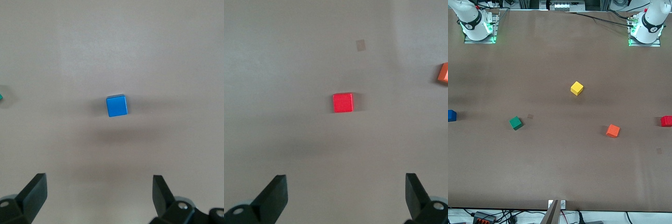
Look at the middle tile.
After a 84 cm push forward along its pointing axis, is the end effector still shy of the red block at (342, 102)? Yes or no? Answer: no
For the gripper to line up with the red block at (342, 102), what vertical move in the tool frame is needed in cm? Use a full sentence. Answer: To bring the jaws onto the red block at (342, 102) vertically in the wrist view, the gripper should travel 2.9 cm up.
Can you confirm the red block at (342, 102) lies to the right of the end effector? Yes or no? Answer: no
